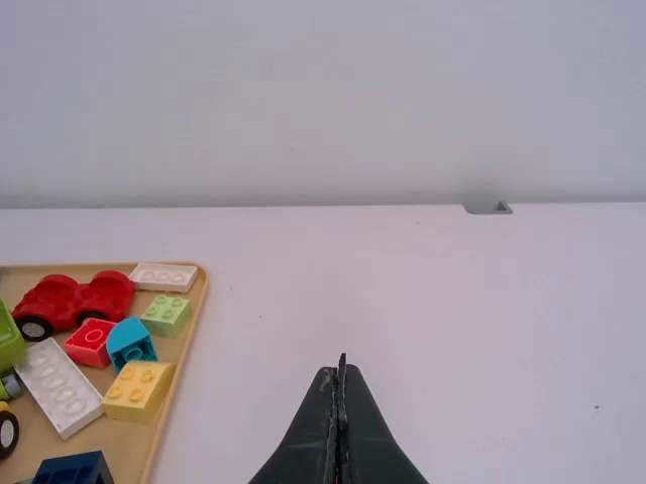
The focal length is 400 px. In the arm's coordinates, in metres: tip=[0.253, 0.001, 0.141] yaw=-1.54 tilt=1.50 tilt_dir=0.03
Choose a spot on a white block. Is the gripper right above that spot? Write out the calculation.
White block: pixel (66, 395)
Where the gripper would land: below the image
Error right in the image ≈ -0.195 m
Error up in the image ≈ 0.128 m
Image right, in the arm's axes = (cos(yaw), sin(yaw)) = (cos(-1.54), sin(-1.54)) = (0.031, -1.000)
Image up, in the arm's axes = (-sin(yaw), cos(yaw)) = (1.000, 0.031)
Move = error right × image right + error up × image up = -0.195 × (0.031, -1.000) + 0.128 × (1.000, 0.031) = (0.122, 0.199) m
Target = tip + move = (0.253, 0.001) + (0.122, 0.199) = (0.375, 0.200) m
Distance to move = √(0.122² + 0.199²) = 0.233 m
Lined up (within 0.02 m)? 0.233 ≥ 0.02, so no
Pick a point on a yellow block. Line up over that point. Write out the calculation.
Yellow block: pixel (133, 398)
Where the gripper would land: below the image
Error right in the image ≈ -0.139 m
Error up in the image ≈ 0.119 m
Image right, in the arm's axes = (cos(yaw), sin(yaw)) = (cos(-1.54), sin(-1.54)) = (0.031, -1.000)
Image up, in the arm's axes = (-sin(yaw), cos(yaw)) = (1.000, 0.031)
Move = error right × image right + error up × image up = -0.139 × (0.031, -1.000) + 0.119 × (1.000, 0.031) = (0.115, 0.143) m
Target = tip + move = (0.253, 0.001) + (0.115, 0.143) = (0.368, 0.144) m
Distance to move = √(0.115² + 0.143²) = 0.184 m
Lined up already (within 0.02 m)? 0.184 ≥ 0.02, so no
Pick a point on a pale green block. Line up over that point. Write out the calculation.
Pale green block: pixel (167, 317)
Where the gripper would land: below the image
Error right in the image ≈ -0.145 m
Error up in the image ≈ 0.204 m
Image right, in the arm's axes = (cos(yaw), sin(yaw)) = (cos(-1.54), sin(-1.54)) = (0.031, -1.000)
Image up, in the arm's axes = (-sin(yaw), cos(yaw)) = (1.000, 0.031)
Move = error right × image right + error up × image up = -0.145 × (0.031, -1.000) + 0.204 × (1.000, 0.031) = (0.200, 0.151) m
Target = tip + move = (0.253, 0.001) + (0.200, 0.151) = (0.453, 0.152) m
Distance to move = √(0.200² + 0.151²) = 0.251 m
Lined up already (within 0.02 m)? 0.251 ≥ 0.02, so no
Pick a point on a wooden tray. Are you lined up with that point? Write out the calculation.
Wooden tray: pixel (128, 444)
Where the gripper would land: below the image
Error right in the image ≈ -0.140 m
Error up in the image ≈ 0.099 m
Image right, in the arm's axes = (cos(yaw), sin(yaw)) = (cos(-1.54), sin(-1.54)) = (0.031, -1.000)
Image up, in the arm's axes = (-sin(yaw), cos(yaw)) = (1.000, 0.031)
Move = error right × image right + error up × image up = -0.140 × (0.031, -1.000) + 0.099 × (1.000, 0.031) = (0.095, 0.143) m
Target = tip + move = (0.253, 0.001) + (0.095, 0.143) = (0.348, 0.144) m
Distance to move = √(0.095² + 0.143²) = 0.172 m
Lined up (within 0.02 m)? 0.172 ≥ 0.02, so no
